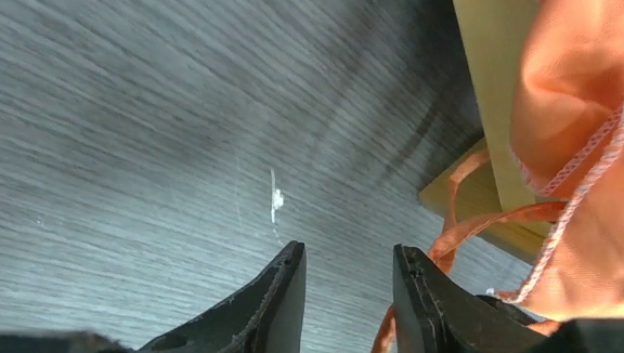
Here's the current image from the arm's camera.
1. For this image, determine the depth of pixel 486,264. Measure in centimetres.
30.2
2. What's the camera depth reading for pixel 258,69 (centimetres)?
17.2
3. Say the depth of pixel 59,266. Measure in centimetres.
16.0
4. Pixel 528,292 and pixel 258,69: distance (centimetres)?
11.6
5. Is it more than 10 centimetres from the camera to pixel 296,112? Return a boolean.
True
